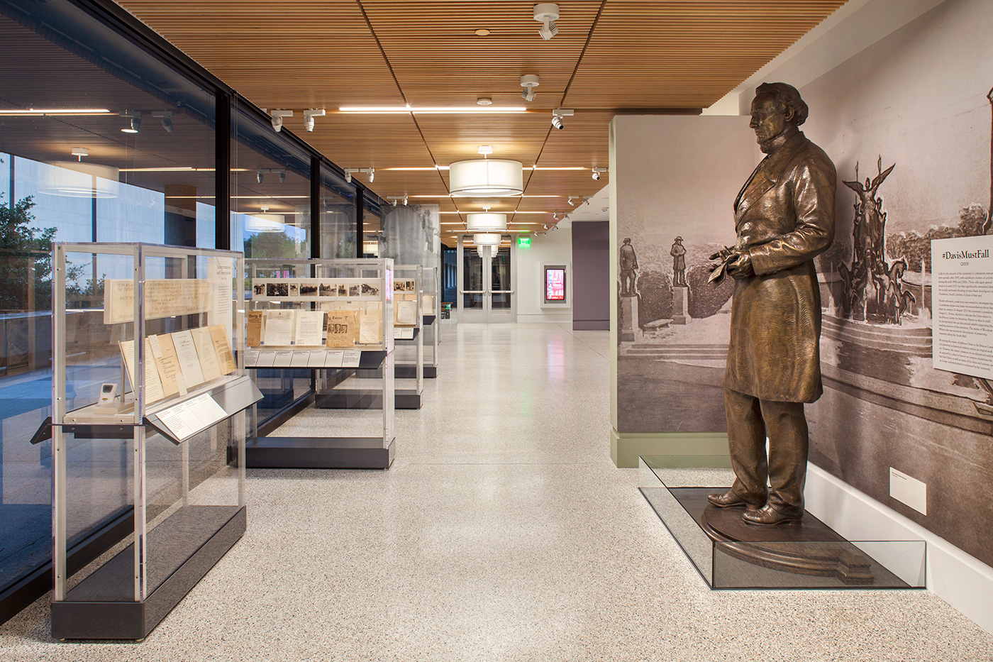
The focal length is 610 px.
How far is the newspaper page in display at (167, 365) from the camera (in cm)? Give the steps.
Opposite edges: (159, 335), (176, 393)
Actual span ≈ 28.1 cm
Span in pixels = √((176 − 159)² + (393 − 335)²) = 60 px
Distance from the camera = focal length × actual span ÷ span in pixels = 610 × 28.1 ÷ 60 = 285.7 cm
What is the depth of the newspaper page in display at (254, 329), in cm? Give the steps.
Opposite edges: (255, 310), (254, 347)
Actual span ≈ 30.3 cm
Span in pixels = √((255 − 254)² + (347 − 310)²) = 37 px
Distance from the camera = focal length × actual span ÷ span in pixels = 610 × 30.3 ÷ 37 = 499.5 cm
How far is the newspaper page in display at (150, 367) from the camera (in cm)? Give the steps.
Opposite edges: (132, 340), (151, 403)
Actual span ≈ 28.6 cm
Span in pixels = √((151 − 132)² + (403 − 340)²) = 66 px
Distance from the camera = focal length × actual span ÷ span in pixels = 610 × 28.6 ÷ 66 = 264.3 cm
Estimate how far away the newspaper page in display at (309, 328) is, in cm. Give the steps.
Opposite edges: (309, 311), (309, 345)
Actual span ≈ 28.4 cm
Span in pixels = 345 − 311 = 34 px
Distance from the camera = focal length × actual span ÷ span in pixels = 610 × 28.4 ÷ 34 = 509.5 cm
